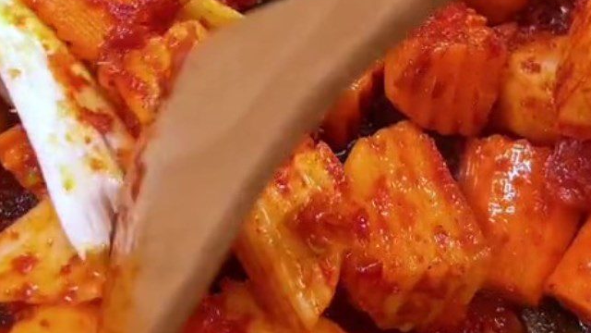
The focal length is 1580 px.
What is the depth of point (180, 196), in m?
0.258
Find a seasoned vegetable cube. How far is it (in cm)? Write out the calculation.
Position in the image: (411, 234)
Endpoints: (391, 127), (428, 328)
Size in the image = sqrt((428 - 391)^2 + (328 - 127)^2) = 204 px
Actual size: about 4.2 cm
Depth = focal length * actual size / size in the image = 1580 * 4.2 / 204 = 32.5 cm
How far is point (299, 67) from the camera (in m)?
0.254
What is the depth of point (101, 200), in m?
0.324
